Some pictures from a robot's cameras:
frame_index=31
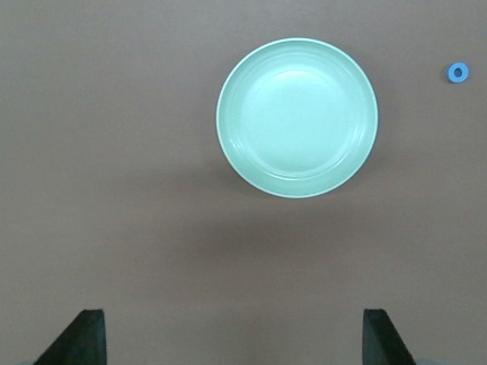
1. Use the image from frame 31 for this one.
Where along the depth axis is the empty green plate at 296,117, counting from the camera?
54.9cm
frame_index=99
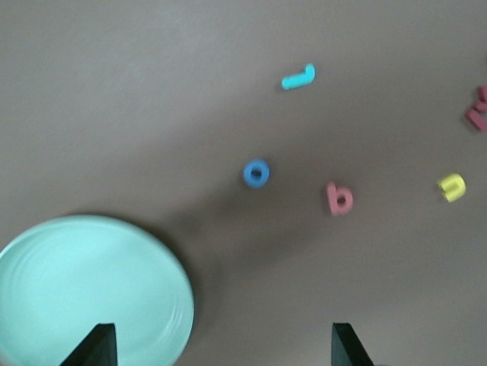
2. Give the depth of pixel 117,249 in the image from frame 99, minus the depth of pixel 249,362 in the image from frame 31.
-28.9cm
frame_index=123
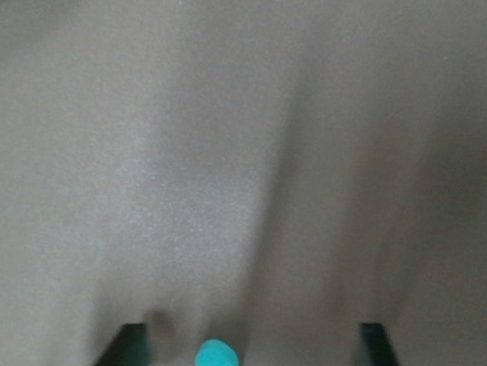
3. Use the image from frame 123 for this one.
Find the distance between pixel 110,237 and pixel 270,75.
7.7cm
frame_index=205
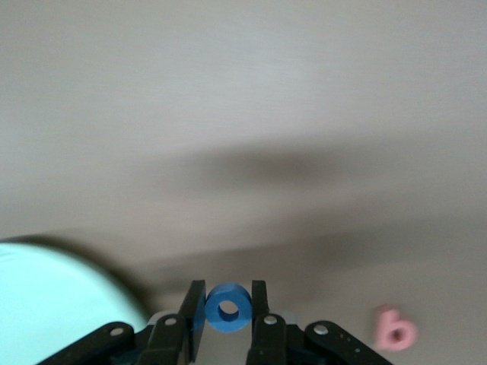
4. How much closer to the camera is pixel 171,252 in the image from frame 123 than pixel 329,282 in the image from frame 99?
23.5cm
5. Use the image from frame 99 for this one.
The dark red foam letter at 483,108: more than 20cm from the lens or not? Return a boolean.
True
